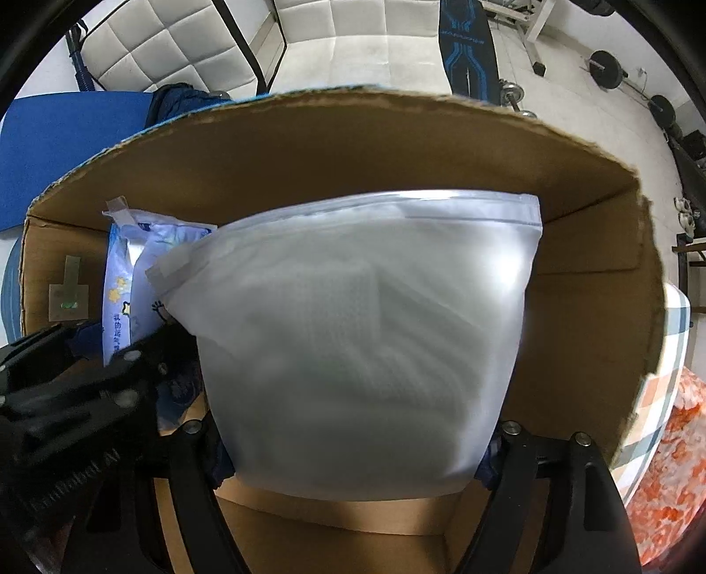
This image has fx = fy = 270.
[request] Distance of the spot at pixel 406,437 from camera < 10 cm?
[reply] Yep
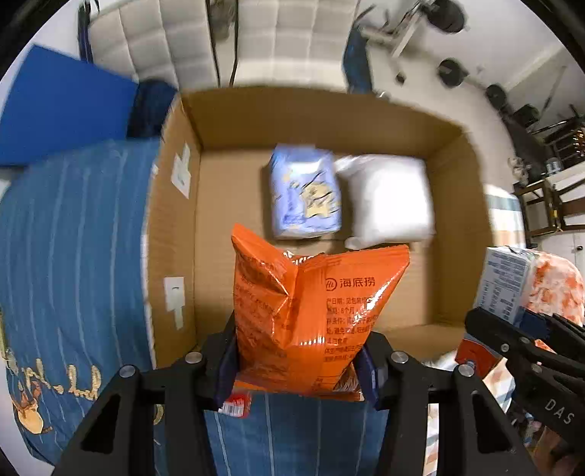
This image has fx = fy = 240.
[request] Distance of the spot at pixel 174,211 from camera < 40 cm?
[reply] Yep
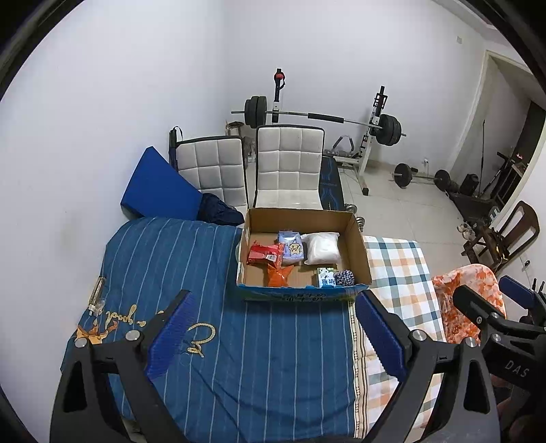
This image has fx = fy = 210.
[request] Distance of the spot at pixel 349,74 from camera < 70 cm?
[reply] Nope
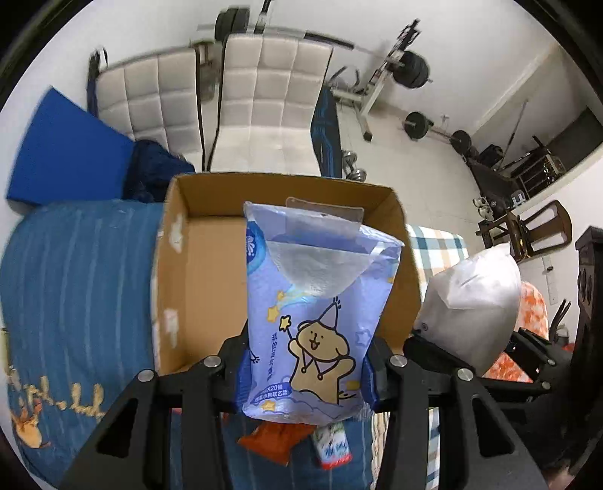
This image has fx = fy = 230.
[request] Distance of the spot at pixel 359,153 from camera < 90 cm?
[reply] Nope
